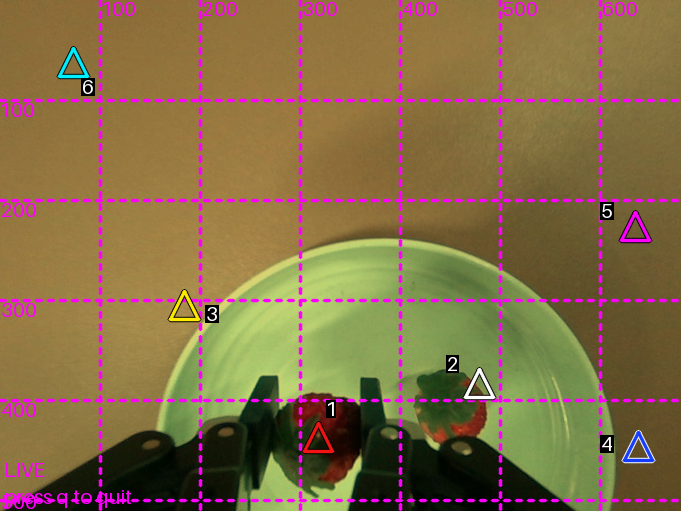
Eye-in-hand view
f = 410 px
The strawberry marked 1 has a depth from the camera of 133 millimetres.
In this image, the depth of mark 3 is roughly 203 millimetres.
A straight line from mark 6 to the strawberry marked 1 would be 206 millimetres long.
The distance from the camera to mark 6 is 197 millimetres.
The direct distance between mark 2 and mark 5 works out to 106 millimetres.
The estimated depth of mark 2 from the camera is 195 millimetres.
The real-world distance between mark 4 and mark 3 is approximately 235 millimetres.
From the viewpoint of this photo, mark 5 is 195 millimetres away.
